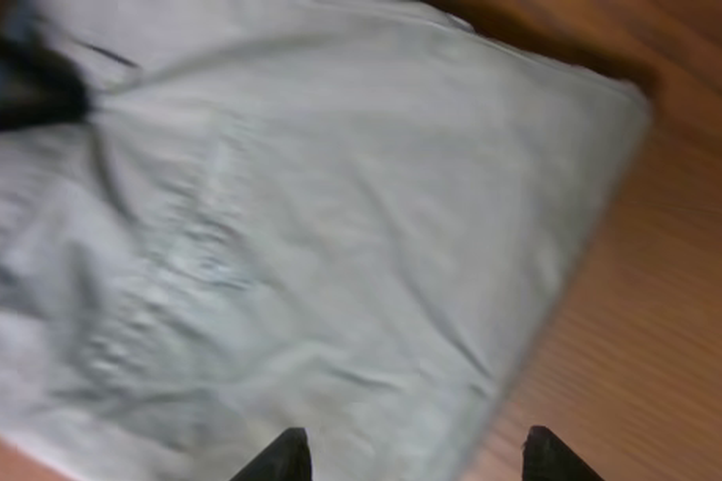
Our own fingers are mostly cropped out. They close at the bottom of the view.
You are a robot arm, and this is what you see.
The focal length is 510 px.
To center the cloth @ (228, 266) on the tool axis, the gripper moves 0.094 m to the left and 0.027 m down.
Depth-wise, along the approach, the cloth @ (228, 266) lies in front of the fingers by 0.161 m.
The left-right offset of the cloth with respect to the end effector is 0.094 m to the left.
